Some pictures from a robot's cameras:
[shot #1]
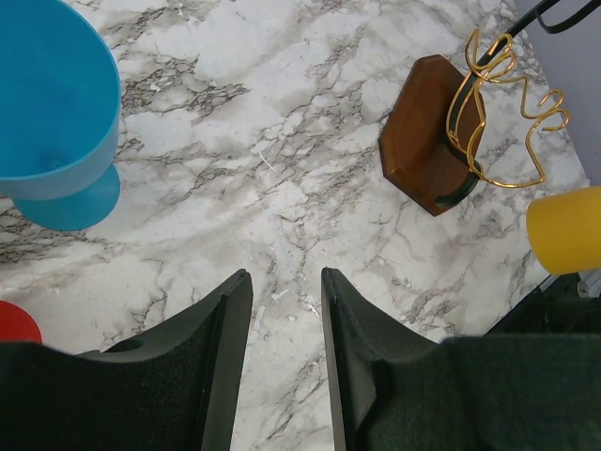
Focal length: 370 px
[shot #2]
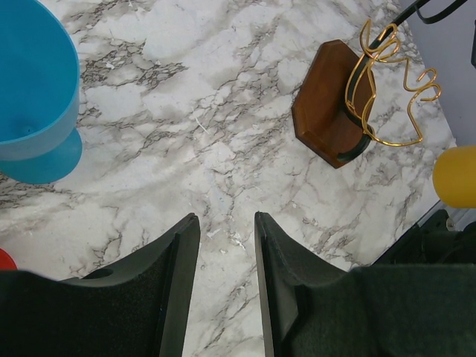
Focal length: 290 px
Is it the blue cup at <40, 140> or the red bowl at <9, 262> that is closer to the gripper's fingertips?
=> blue cup
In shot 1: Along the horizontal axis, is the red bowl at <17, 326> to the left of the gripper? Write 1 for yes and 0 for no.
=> 1
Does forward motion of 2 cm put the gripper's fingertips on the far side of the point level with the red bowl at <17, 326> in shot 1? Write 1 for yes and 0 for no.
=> 0
